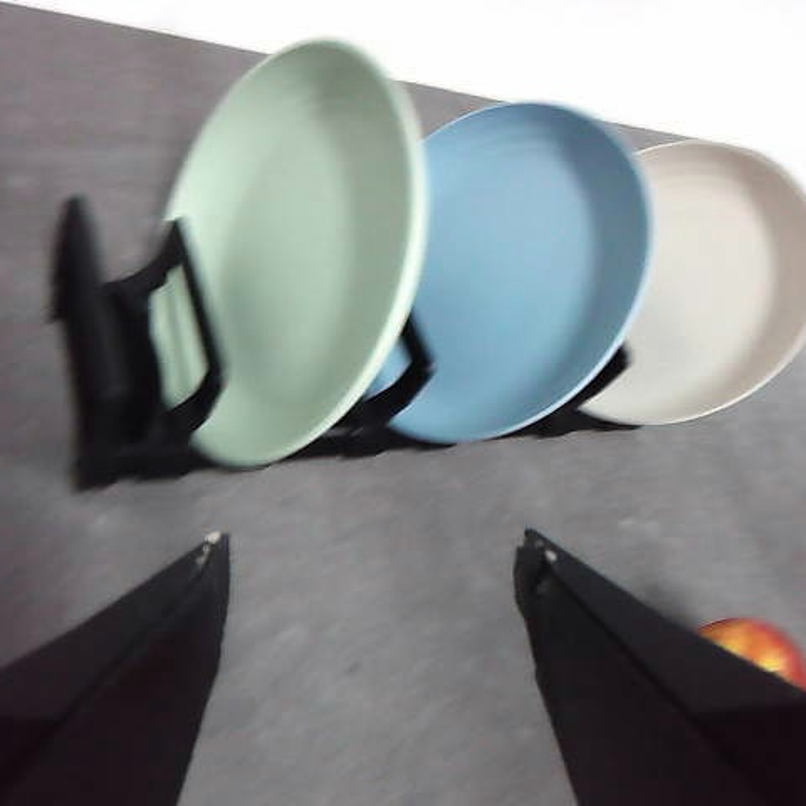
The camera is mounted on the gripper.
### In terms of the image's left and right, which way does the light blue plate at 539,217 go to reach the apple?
right

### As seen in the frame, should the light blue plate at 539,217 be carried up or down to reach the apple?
down

